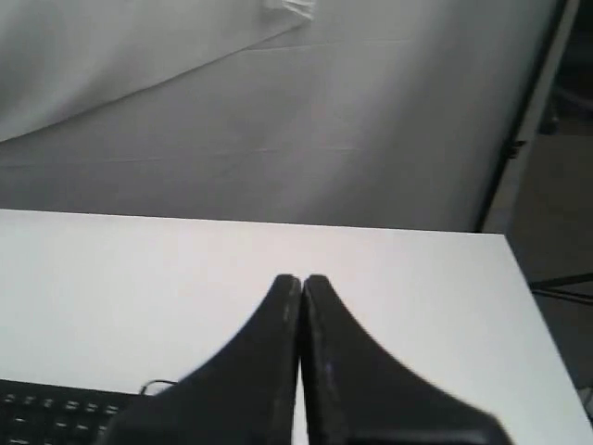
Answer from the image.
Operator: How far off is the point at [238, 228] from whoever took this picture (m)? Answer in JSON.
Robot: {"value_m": 0.660}
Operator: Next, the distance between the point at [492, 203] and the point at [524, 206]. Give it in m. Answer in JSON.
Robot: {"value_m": 0.909}
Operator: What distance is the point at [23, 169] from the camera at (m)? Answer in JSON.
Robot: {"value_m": 1.062}
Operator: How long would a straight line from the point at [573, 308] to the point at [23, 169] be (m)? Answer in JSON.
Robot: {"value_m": 1.540}
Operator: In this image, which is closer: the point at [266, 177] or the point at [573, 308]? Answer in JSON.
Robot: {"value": "point at [266, 177]"}
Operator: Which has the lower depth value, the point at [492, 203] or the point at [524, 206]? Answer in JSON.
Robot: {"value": "point at [492, 203]"}
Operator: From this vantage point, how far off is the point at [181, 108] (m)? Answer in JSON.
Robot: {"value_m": 0.987}
